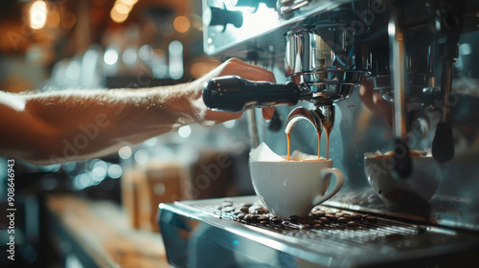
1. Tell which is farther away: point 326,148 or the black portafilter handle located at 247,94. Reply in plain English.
That would be point 326,148.
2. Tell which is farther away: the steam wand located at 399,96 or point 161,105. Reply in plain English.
That would be point 161,105.
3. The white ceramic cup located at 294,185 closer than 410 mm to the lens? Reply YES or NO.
NO
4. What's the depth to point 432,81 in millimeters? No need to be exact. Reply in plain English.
Around 772 mm.
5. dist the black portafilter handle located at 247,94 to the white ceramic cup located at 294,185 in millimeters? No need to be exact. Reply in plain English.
Around 122 mm, point to point.
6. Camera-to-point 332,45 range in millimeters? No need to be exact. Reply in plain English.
It's roughly 780 mm from the lens.
